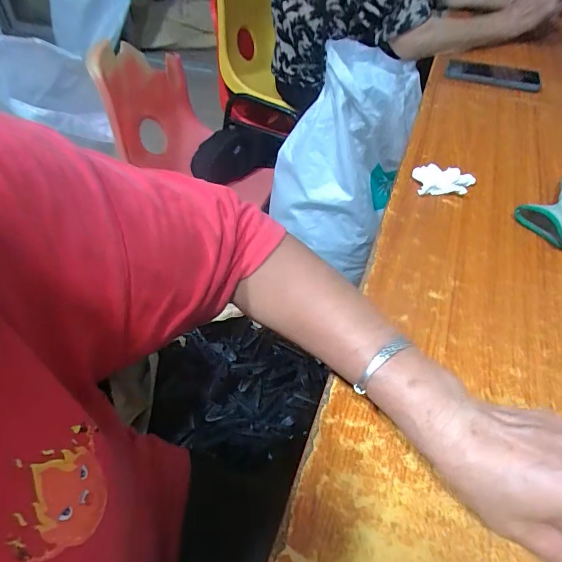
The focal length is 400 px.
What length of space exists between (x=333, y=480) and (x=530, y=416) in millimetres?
138

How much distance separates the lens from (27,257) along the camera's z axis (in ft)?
0.612

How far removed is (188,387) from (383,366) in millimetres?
534

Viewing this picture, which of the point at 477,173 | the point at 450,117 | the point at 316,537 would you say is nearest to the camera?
the point at 316,537

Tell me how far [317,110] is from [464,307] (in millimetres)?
548

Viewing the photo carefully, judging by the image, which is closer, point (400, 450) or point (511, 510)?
point (511, 510)

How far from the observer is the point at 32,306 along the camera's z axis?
7.70 inches

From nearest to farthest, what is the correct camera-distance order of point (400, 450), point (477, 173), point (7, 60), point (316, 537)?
point (316, 537), point (400, 450), point (477, 173), point (7, 60)

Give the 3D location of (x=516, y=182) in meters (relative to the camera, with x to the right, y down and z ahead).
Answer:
(0.321, -0.134, 0.543)

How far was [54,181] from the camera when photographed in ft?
0.634

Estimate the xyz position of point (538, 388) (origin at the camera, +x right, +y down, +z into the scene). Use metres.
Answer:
(0.217, 0.090, 0.337)

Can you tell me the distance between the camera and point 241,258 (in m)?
0.306

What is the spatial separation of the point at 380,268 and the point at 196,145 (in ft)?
2.798

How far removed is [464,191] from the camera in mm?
506

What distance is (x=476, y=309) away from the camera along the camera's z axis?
0.393 meters

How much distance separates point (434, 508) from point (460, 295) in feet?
0.677

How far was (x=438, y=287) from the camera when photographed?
407 mm

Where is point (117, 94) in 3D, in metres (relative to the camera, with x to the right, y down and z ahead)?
(-0.387, -0.441, 0.944)

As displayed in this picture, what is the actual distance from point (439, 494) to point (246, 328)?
21.41 inches

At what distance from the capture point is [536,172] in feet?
1.834

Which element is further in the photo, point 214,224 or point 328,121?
point 328,121

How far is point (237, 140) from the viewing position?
101.8 centimetres

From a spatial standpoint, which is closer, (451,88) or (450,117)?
(450,117)
